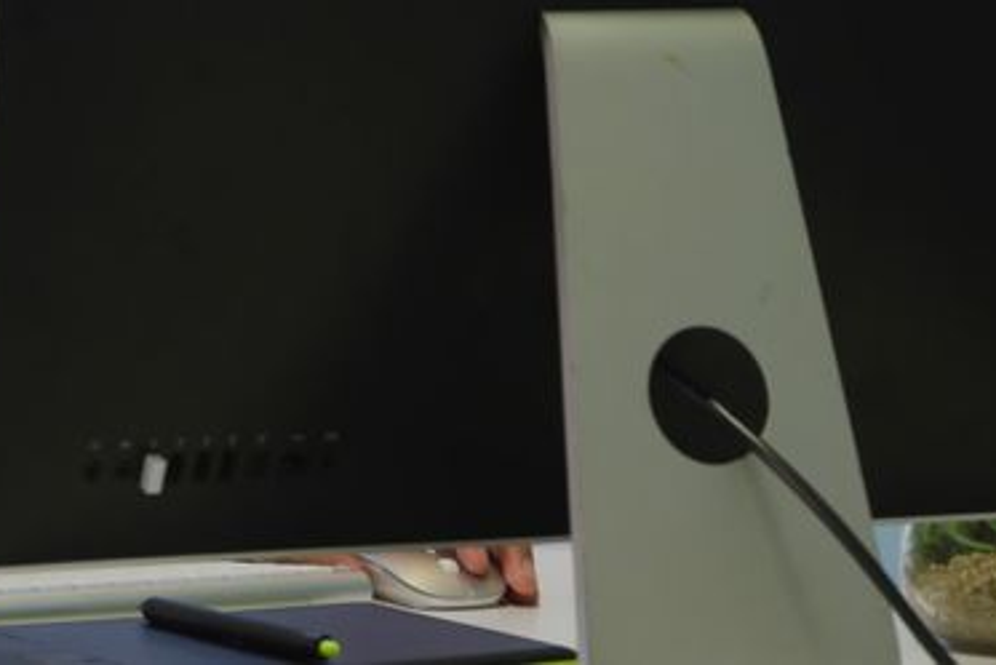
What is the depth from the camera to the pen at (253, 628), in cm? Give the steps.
Edge pixels: (140, 608), (338, 656)
True span across the line of sight ≈ 8.0 cm
Apparent span = sqrt((338 - 140)^2 + (656 - 608)^2) = 204 px
Focal length ≈ 7240 px
Distance = focal length * true span / apparent span = 7240 * 8.0 / 204 = 283.9 cm
